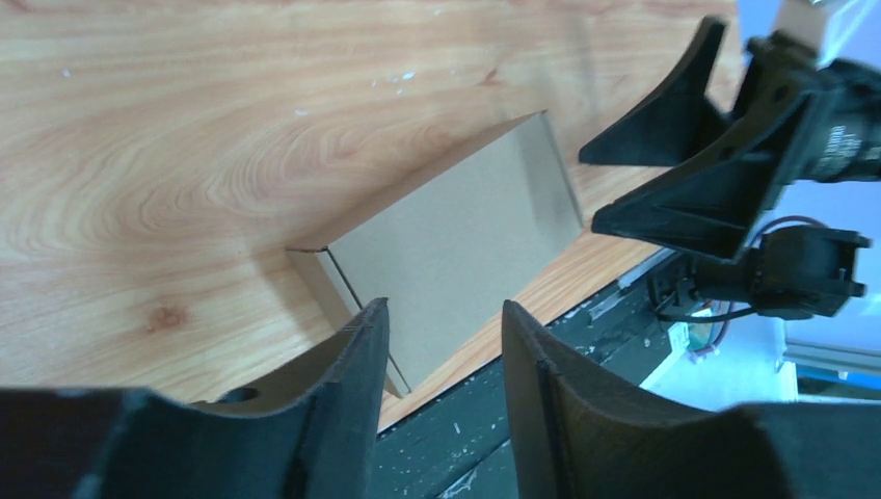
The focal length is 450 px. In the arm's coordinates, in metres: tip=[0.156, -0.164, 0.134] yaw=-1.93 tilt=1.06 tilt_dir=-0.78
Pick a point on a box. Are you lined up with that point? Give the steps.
Box: at (448, 241)
Where the gripper would land if lowered vertically: (341, 292)
Gap right in the image: about 0.059 m
Gap up in the image: about 0.027 m
Image right, in the arm's axes = (cos(yaw), sin(yaw)) = (cos(-1.93), sin(-1.93)) = (-0.352, -0.936)
Image up, in the arm's axes = (-sin(yaw), cos(yaw)) = (0.936, -0.352)
Move = gap right * image right + gap up * image up = 0.059 * (-0.352, -0.936) + 0.027 * (0.936, -0.352) = (0.005, -0.065) m
Target = tip + move = (0.156, -0.164) + (0.005, -0.065) = (0.161, -0.229) m
Distance to move = sqrt(0.005^2 + (-0.065)^2) = 0.065 m
Lined up (within 0.02 m)? 0.065 >= 0.02, so no
